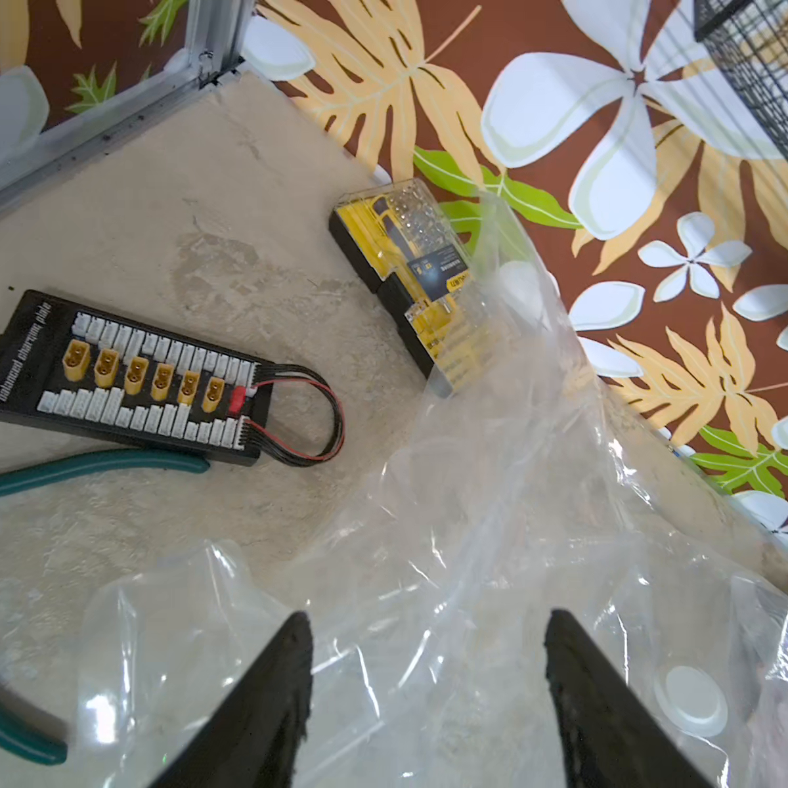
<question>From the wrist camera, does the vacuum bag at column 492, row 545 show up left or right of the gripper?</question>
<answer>right</answer>
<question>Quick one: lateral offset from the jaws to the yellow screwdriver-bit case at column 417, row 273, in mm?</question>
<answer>left: 17 millimetres</answer>
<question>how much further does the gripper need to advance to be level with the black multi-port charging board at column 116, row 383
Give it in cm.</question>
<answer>16.4 centimetres</answer>
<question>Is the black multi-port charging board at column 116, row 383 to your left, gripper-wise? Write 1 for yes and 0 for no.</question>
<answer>1</answer>
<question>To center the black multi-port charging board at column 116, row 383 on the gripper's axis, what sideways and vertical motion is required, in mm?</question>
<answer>left: 184 millimetres / down: 24 millimetres</answer>
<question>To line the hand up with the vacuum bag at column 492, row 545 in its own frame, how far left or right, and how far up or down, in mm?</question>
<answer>right: 47 millimetres / down: 195 millimetres</answer>
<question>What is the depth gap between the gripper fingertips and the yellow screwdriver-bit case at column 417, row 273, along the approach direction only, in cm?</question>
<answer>32.5 centimetres</answer>
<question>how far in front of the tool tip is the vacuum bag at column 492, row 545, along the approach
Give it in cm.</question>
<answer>21.7 centimetres</answer>
